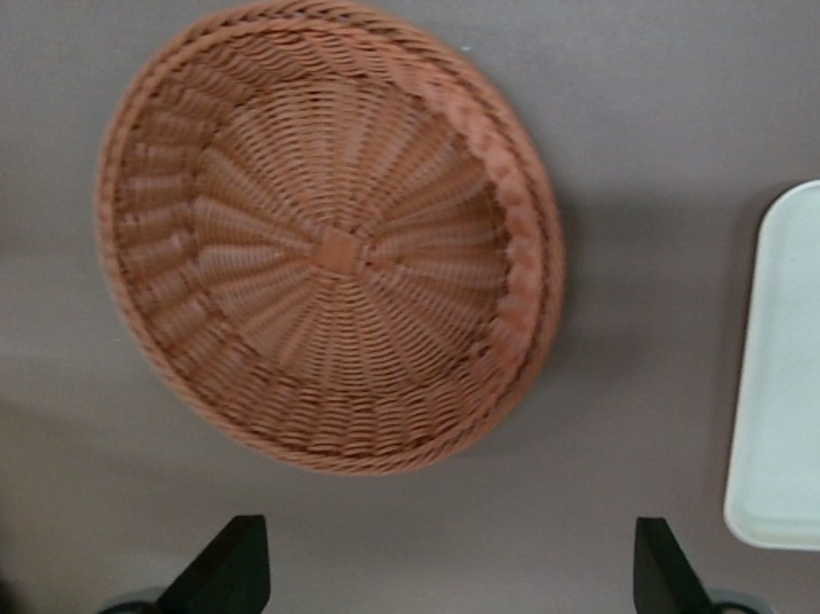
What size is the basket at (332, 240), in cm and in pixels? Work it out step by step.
True size: about 28.6 cm
Opposite edges: (154, 59), (507, 412)
Size in pixels = sqrt((507 - 154)^2 + (412 - 59)^2) = 499 px
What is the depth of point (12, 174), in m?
0.441
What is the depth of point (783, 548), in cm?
45.7
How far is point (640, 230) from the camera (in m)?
0.399
